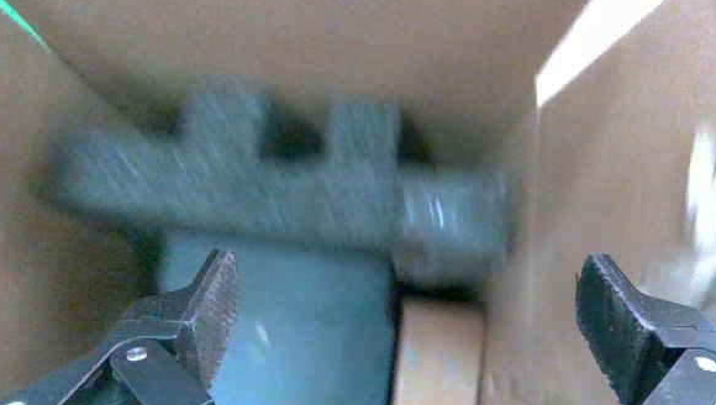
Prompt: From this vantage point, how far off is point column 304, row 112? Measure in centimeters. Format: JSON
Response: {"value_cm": 32.5}

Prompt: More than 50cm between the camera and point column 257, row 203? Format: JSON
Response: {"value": false}

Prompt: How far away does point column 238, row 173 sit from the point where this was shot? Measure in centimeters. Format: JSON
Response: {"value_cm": 29.3}

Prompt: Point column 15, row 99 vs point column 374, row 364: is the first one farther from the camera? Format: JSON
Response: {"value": false}

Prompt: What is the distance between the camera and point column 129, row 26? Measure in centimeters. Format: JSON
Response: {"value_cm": 27.8}

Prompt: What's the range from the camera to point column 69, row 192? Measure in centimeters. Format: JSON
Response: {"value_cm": 29.3}

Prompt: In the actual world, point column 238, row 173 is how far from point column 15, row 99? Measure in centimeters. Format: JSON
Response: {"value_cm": 11.8}

